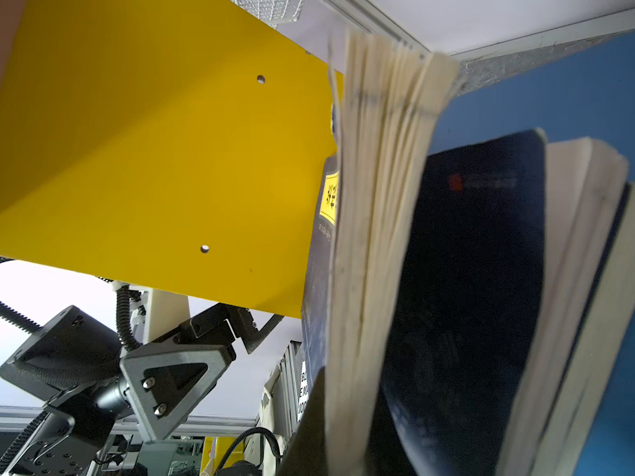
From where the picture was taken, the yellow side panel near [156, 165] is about 8 inches away.
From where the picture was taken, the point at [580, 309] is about 3 inches away.
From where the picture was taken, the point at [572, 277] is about 3 inches away.
